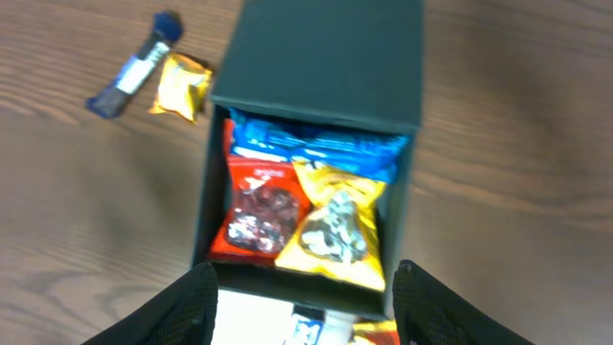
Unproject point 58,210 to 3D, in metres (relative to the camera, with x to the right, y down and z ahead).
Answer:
(-0.316, 0.051, 0.397)

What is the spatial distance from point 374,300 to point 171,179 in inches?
10.72

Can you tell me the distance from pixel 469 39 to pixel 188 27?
0.334 meters

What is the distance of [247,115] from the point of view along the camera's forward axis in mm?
309

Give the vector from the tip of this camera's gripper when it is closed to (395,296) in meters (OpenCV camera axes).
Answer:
(0.028, 0.003, -0.001)

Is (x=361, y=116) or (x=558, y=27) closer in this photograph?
(x=361, y=116)

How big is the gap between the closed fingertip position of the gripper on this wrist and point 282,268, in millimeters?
248

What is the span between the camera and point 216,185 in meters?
0.333

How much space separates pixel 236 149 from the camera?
31.4 centimetres

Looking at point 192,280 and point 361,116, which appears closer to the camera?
point 192,280

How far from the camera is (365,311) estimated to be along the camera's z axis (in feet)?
0.960

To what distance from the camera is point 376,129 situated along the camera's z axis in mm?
290

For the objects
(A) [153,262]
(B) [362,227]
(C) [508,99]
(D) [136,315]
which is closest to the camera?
(D) [136,315]

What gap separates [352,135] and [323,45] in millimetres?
100

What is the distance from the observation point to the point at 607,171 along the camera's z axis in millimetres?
345

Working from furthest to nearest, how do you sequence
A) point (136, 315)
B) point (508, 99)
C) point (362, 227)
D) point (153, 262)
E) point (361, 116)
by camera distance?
point (153, 262), point (508, 99), point (362, 227), point (361, 116), point (136, 315)

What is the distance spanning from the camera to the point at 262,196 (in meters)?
0.333

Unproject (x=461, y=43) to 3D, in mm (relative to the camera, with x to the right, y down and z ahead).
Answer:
(181, -147, 354)

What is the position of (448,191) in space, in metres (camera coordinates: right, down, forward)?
(0.168, 0.023, 0.359)

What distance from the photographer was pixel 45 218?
0.399 meters

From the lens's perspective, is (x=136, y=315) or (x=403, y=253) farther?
(x=403, y=253)

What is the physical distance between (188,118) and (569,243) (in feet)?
1.502

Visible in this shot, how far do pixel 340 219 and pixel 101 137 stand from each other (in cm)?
31.6

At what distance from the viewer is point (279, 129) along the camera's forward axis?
0.307 meters

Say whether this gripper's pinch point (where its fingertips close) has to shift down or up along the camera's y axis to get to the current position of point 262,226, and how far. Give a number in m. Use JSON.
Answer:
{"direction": "down", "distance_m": 0.025}

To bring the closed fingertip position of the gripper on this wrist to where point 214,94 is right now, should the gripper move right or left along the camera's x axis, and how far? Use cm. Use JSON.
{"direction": "left", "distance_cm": 8.5}

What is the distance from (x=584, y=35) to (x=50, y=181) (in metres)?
0.663
